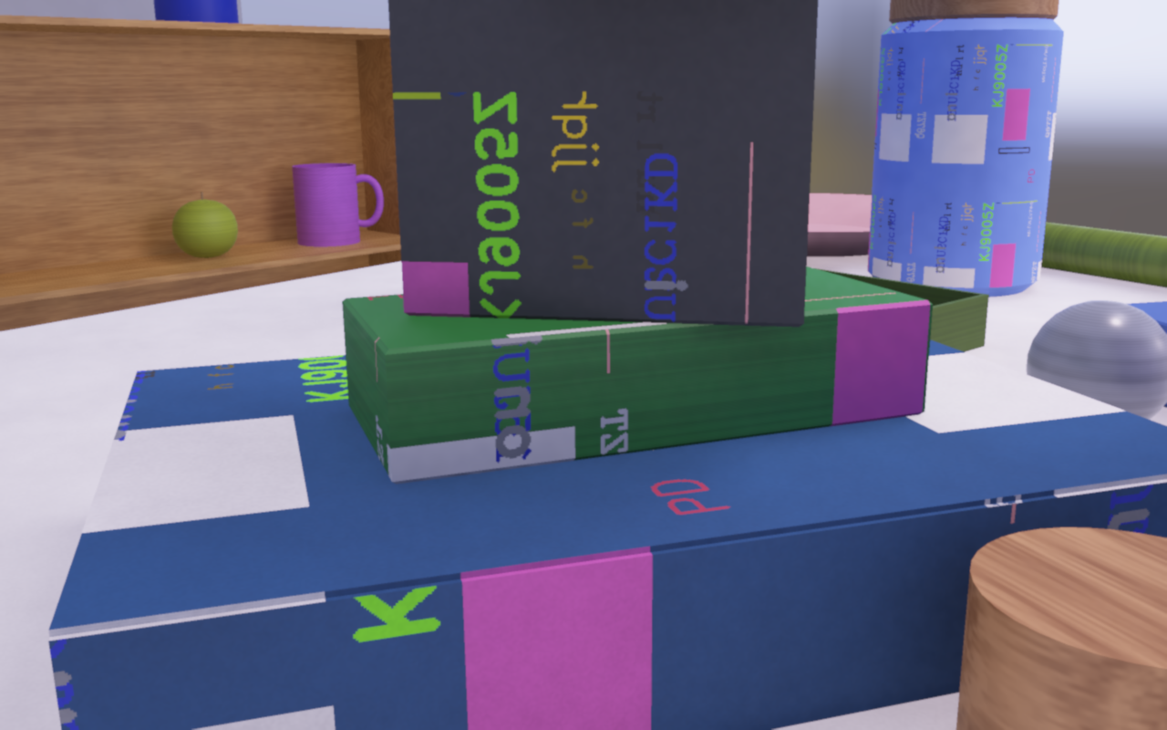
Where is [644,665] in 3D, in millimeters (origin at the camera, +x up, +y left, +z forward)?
(-46, -9, 166)

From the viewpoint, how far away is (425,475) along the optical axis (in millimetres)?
189

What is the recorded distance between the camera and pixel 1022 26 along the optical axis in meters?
0.490

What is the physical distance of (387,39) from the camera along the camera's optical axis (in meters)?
1.569

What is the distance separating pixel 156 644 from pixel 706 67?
125mm

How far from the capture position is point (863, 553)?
0.568ft

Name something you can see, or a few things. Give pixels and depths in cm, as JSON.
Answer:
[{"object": "ball", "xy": [1104, 355], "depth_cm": 30.0}]

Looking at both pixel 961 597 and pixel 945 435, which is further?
pixel 945 435

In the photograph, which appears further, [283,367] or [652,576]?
[283,367]

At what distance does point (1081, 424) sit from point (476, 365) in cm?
12.3

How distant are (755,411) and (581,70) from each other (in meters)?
0.072

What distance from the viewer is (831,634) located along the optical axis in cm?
17.5

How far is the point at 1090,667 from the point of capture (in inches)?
5.37

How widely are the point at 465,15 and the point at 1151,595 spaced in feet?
0.469

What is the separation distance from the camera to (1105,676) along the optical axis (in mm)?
136

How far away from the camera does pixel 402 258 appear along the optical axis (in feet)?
0.670

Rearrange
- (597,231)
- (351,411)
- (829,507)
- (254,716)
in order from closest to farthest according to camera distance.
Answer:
(254,716), (829,507), (597,231), (351,411)

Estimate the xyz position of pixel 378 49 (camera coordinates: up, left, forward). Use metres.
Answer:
(0.463, 0.301, 1.589)
